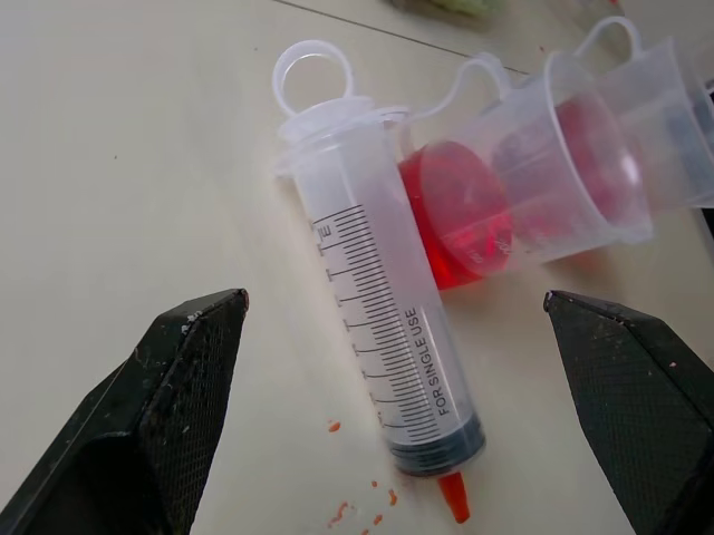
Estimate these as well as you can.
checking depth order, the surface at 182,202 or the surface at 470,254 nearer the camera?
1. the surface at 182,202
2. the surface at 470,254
1

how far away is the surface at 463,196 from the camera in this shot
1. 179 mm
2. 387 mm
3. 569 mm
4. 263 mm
1

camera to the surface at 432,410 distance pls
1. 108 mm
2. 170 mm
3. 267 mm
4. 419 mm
2

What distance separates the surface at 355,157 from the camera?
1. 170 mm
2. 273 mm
1

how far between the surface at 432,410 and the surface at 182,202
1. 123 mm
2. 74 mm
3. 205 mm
1

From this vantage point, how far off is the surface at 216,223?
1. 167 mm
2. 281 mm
1

